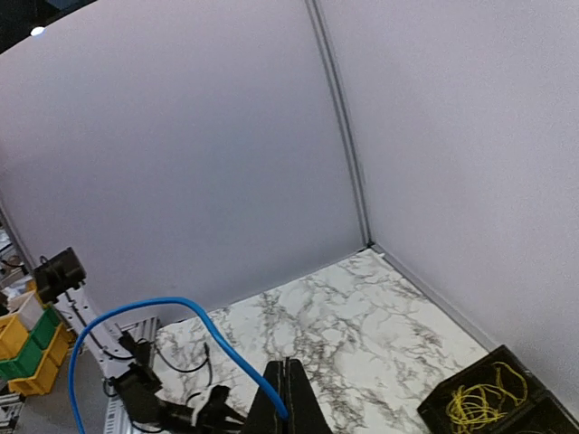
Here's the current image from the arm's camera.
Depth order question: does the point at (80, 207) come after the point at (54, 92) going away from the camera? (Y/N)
Y.
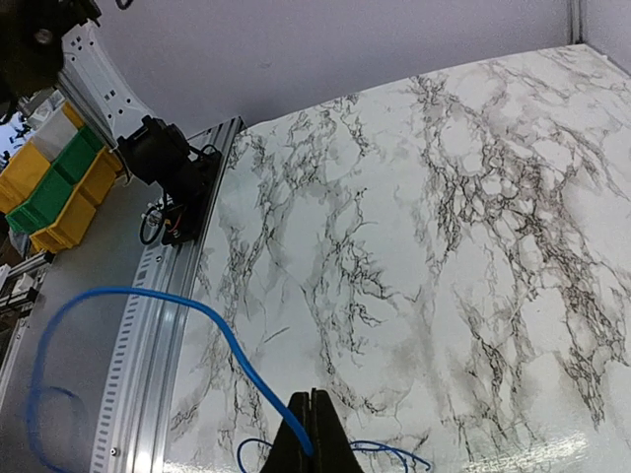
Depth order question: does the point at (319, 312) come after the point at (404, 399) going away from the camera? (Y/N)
Y.
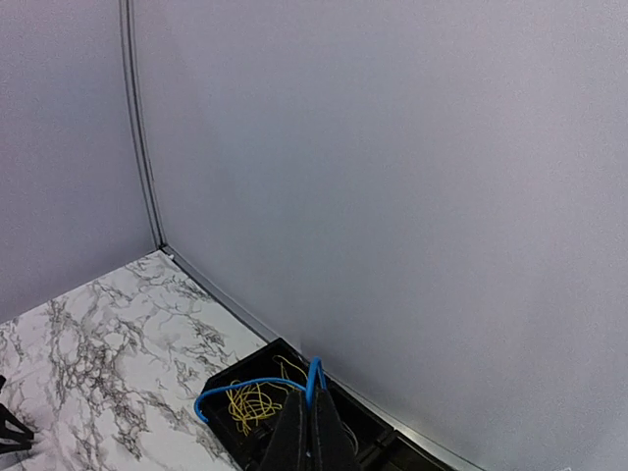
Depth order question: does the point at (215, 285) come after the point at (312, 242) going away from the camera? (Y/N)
Y.
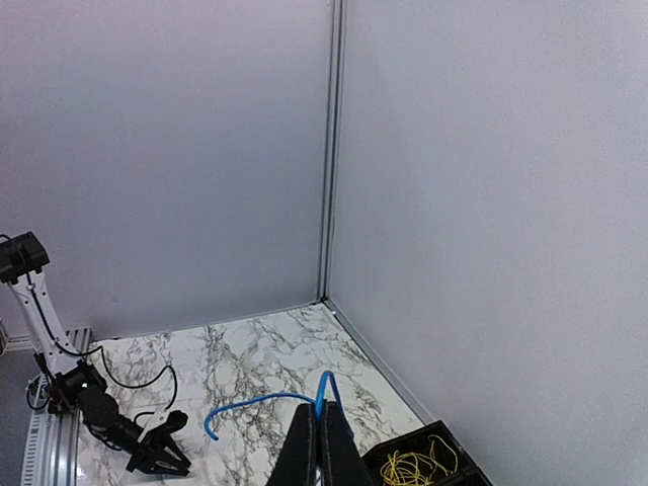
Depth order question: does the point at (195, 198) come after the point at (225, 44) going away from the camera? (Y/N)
Y.
